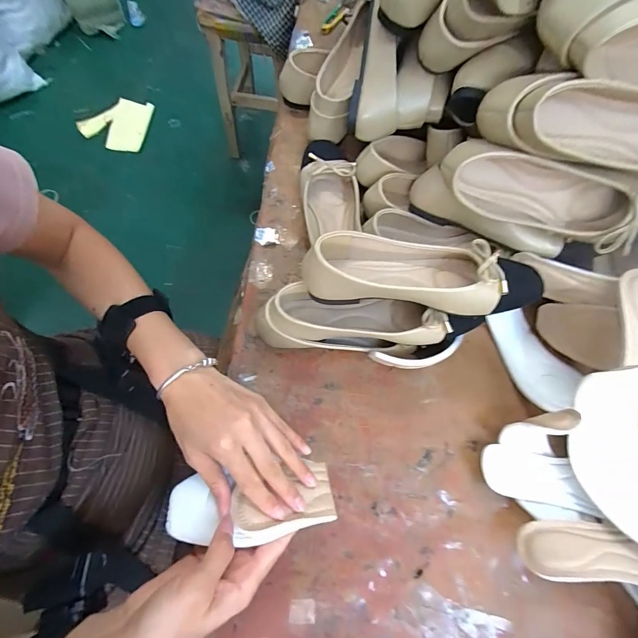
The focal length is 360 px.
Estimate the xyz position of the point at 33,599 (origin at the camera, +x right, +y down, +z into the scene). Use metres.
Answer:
(-0.232, 0.228, 0.290)

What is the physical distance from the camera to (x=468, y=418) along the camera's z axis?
17.44 inches

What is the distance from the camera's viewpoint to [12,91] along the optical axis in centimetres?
148.3

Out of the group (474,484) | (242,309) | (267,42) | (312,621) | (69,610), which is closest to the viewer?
(69,610)

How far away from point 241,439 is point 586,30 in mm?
455

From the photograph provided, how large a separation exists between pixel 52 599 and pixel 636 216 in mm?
624

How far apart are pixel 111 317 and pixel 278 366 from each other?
0.194 m

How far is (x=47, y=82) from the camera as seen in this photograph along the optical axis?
155.8cm

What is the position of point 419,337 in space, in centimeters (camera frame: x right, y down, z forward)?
(11.2, 2.1, 39.7)

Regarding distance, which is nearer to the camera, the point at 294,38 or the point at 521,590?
the point at 521,590

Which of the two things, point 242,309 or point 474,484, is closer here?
point 474,484

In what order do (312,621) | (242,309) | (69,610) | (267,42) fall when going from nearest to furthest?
(69,610) < (312,621) < (242,309) < (267,42)

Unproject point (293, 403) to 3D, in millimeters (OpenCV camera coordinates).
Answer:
(-32, 104, 443)

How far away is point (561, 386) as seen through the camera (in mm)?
454

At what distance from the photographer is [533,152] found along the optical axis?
358mm

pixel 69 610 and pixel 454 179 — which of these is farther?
pixel 454 179

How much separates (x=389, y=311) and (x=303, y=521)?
0.243 meters

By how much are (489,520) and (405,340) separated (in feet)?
0.742

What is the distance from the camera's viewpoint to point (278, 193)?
1.787 ft

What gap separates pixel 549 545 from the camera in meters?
0.358

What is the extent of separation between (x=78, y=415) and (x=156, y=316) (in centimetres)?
13.8

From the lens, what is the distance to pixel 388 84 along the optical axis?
18.15 inches

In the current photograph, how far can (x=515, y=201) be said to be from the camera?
0.419 meters
